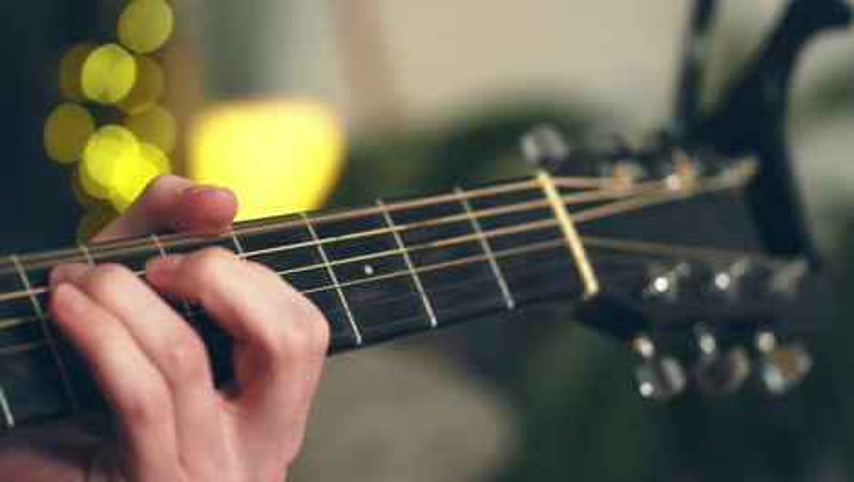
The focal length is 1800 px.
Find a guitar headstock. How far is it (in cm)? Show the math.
Pixel: (679, 263)
Edges: (548, 128), (781, 391)
Span in pixels = √((781 − 548)² + (391 − 128)²) = 351 px
True span ≈ 12.4 cm
Distance from the camera = focal length × true span / span in pixels = 1800 × 12.4 / 351 = 63.6 cm
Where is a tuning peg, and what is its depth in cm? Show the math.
Pixel: (719, 366)
Edges: (696, 327), (734, 389)
Span in pixels = √((734 − 696)² + (389 − 327)²) = 73 px
True span ≈ 2.6 cm
Distance from the camera = focal length × true span / span in pixels = 1800 × 2.6 / 73 = 64.1 cm
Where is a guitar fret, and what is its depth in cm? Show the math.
Pixel: (48, 336)
Edges: (15, 256), (77, 409)
Span in pixels = √((77 − 15)² + (409 − 256)²) = 165 px
True span ≈ 4.3 cm
Distance from the camera = focal length × true span / span in pixels = 1800 × 4.3 / 165 = 46.9 cm
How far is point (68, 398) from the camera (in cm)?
47.4
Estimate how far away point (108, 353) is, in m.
0.467
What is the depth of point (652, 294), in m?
0.609
